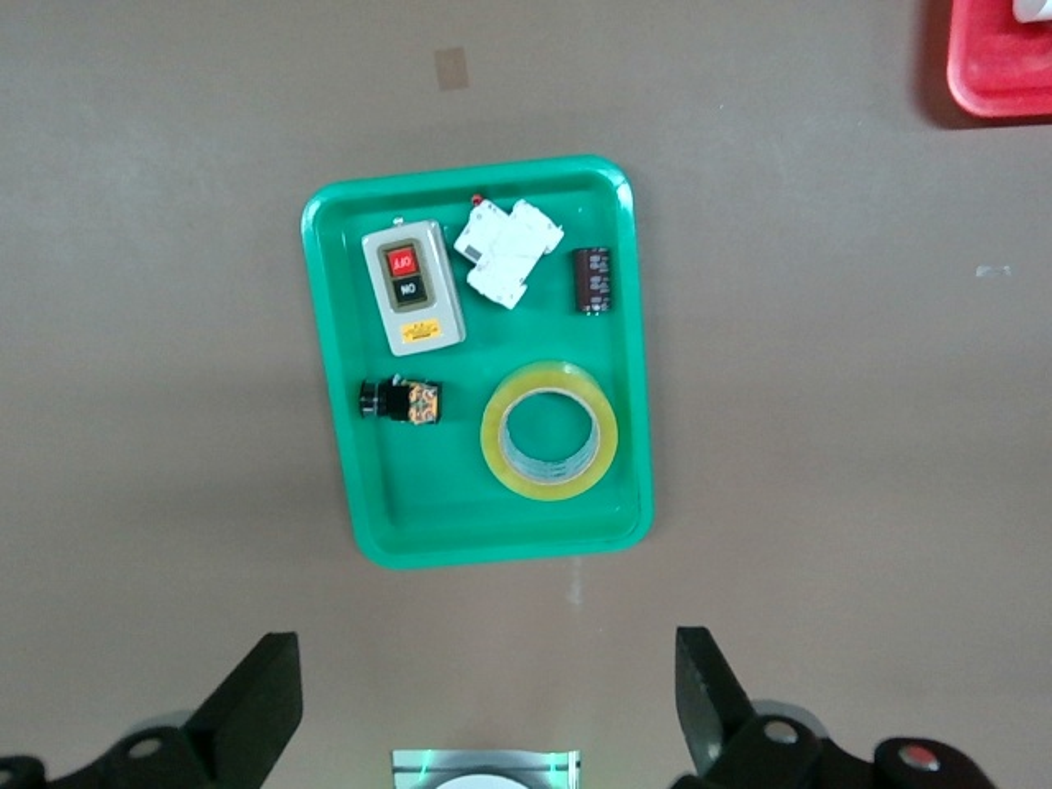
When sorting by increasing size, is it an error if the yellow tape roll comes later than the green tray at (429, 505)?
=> Yes
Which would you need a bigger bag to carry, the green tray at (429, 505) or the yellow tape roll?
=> The green tray
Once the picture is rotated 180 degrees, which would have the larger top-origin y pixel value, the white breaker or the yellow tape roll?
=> The white breaker
